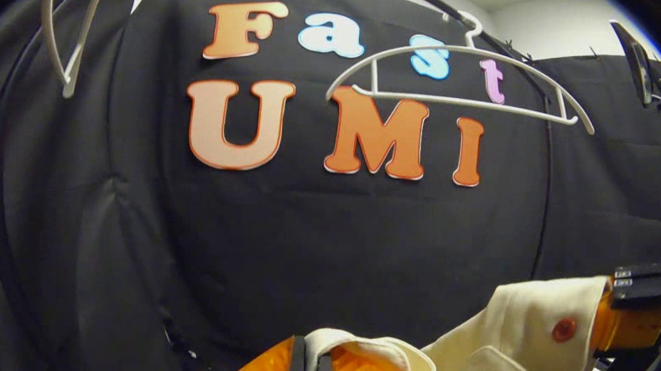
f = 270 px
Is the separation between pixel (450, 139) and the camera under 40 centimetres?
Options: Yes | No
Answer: No
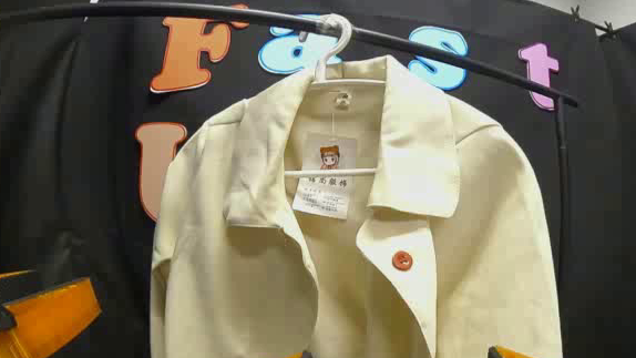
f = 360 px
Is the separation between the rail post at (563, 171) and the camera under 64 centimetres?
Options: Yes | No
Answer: Yes
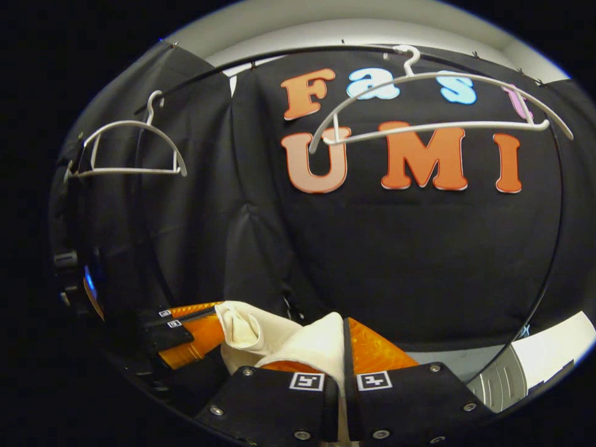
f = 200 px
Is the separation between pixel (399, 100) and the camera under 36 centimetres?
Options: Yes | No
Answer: No
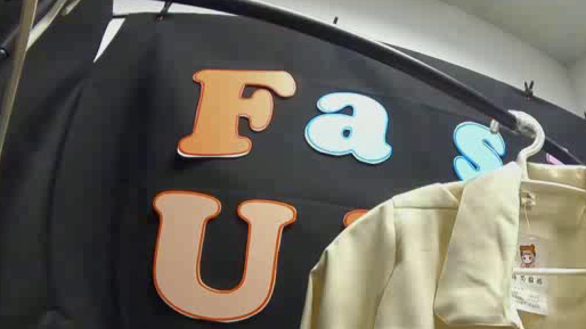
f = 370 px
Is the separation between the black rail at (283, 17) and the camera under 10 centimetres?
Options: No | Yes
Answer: No
